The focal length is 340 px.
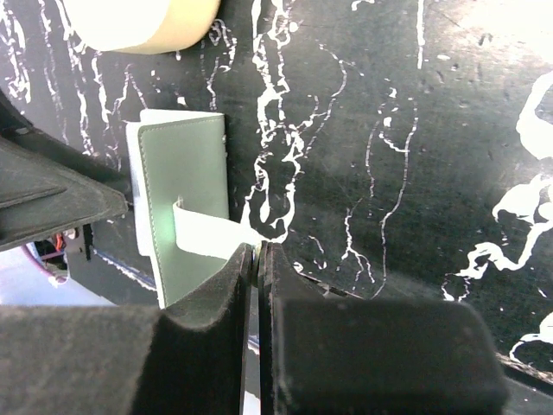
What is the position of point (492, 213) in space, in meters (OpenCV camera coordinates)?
(0.099, 0.001, 0.155)

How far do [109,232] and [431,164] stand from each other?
0.311 m

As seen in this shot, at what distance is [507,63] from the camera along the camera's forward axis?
13.8 cm

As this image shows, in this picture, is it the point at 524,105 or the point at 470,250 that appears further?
the point at 470,250

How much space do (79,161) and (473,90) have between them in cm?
25.4

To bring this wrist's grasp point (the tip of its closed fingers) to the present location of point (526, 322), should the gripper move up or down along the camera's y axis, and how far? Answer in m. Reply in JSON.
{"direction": "down", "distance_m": 0.036}

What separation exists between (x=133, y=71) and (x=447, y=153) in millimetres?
230

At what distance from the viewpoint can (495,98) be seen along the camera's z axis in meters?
0.143

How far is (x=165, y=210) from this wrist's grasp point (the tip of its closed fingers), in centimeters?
5.9

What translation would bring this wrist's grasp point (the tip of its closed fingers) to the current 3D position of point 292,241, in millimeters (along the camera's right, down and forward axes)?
(18, 3, 71)

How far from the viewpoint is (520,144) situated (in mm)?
143

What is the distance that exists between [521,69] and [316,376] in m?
0.159

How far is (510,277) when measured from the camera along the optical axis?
0.158 m

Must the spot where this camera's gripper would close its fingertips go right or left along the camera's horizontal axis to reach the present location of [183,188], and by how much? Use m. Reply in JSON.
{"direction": "left", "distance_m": 0.044}

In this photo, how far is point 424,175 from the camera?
16.7 cm

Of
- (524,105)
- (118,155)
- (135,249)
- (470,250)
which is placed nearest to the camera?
(524,105)

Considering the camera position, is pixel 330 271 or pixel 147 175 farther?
pixel 330 271

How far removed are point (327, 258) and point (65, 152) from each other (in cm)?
20.2

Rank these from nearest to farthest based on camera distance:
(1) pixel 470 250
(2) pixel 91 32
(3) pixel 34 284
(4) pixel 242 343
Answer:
(4) pixel 242 343 < (1) pixel 470 250 < (2) pixel 91 32 < (3) pixel 34 284

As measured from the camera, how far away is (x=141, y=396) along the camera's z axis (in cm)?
3.1

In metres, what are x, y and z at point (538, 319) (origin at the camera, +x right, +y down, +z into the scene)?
(0.121, 0.050, 0.156)

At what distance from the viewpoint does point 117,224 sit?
1.099ft

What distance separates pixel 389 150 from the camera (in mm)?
173

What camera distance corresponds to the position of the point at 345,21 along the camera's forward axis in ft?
0.550

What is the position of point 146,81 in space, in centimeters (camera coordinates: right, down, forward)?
(-9.9, -9.7, 25.5)

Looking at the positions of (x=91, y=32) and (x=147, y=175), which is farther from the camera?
(x=91, y=32)

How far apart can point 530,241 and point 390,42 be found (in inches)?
4.35
